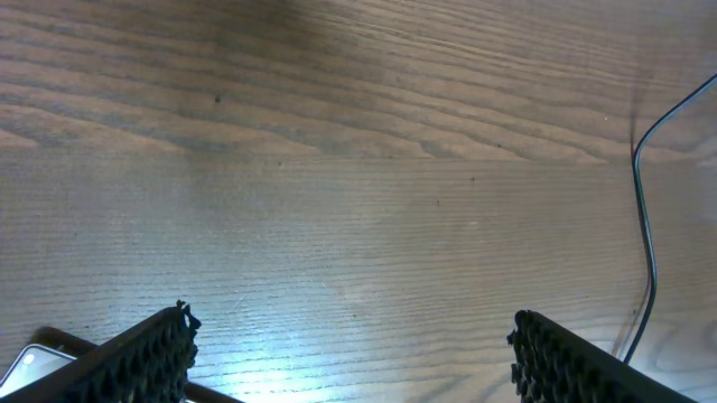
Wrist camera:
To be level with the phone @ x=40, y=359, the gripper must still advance 7.0 centimetres.
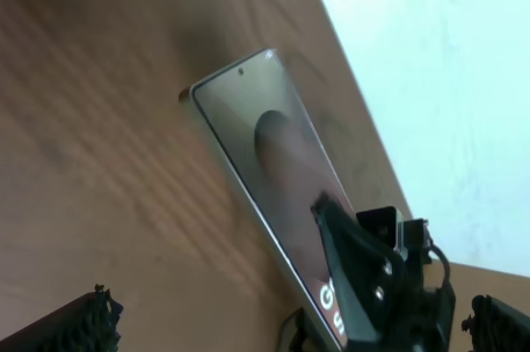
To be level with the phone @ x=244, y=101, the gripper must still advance 11.8 centimetres.
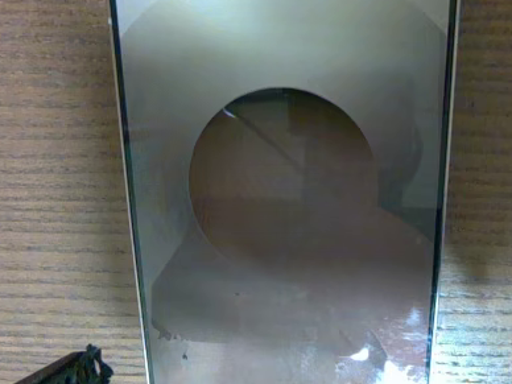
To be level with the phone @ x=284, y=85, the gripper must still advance 3.8 centimetres.
